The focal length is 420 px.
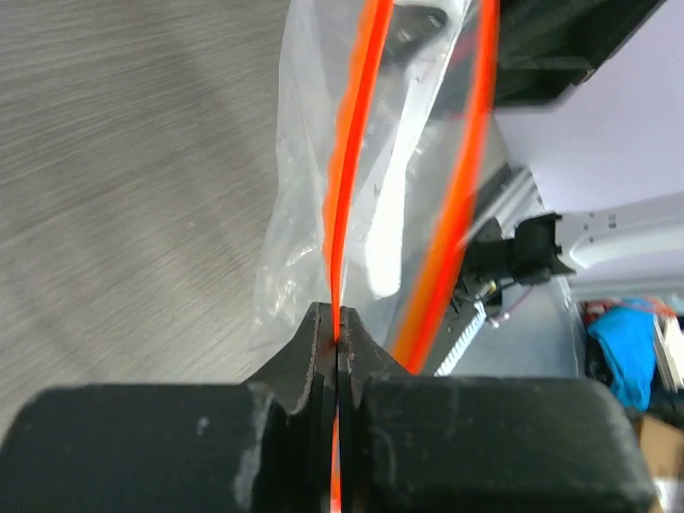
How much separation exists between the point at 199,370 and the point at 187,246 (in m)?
0.106

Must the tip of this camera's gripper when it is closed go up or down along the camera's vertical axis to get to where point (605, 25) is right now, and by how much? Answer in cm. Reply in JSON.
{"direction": "up", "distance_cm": 11.1}

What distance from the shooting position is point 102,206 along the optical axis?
0.321 m

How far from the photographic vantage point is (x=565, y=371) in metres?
0.838

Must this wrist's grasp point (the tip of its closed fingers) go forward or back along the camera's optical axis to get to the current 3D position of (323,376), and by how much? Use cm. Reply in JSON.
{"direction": "back", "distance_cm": 6.6}

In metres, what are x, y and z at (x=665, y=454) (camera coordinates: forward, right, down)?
(1.049, 0.813, 0.494)

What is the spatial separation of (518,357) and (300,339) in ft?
2.312

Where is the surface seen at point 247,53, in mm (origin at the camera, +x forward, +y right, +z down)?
(428, -98, -211)

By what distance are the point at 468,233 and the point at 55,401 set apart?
26.38 inches

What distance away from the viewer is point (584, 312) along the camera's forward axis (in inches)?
36.22

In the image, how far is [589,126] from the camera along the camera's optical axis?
0.752m

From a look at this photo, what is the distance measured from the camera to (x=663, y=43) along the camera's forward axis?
635mm

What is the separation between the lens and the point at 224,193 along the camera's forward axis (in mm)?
392

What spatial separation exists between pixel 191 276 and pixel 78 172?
11.6 cm

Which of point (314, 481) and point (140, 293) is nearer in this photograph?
point (314, 481)

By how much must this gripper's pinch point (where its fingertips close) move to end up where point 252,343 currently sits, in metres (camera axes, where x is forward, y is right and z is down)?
(0.243, -0.081, 0.061)

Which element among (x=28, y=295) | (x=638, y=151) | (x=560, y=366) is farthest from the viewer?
(x=560, y=366)

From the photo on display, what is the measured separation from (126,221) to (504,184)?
66.8 cm

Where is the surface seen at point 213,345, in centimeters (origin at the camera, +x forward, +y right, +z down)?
(36.6, -11.3, 7.6)

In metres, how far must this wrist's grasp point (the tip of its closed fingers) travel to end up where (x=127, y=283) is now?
0.242

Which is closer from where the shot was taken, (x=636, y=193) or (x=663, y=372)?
(x=636, y=193)

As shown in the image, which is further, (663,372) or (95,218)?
(663,372)

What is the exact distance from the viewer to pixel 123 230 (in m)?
0.329

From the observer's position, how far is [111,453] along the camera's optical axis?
0.031m

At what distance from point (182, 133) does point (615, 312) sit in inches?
36.29

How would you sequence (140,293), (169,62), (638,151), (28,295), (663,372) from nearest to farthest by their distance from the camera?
1. (28,295)
2. (140,293)
3. (169,62)
4. (638,151)
5. (663,372)

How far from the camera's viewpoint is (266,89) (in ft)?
1.442
